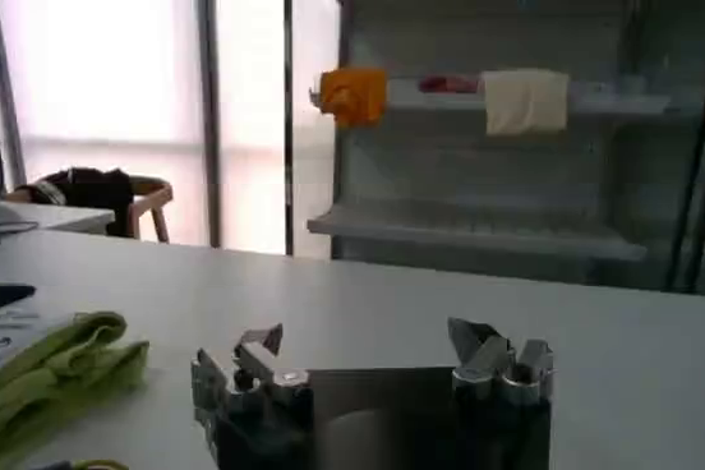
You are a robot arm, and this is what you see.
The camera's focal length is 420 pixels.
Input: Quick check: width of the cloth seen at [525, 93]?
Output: The cloth seen at [525, 93]: about 0.193 m.
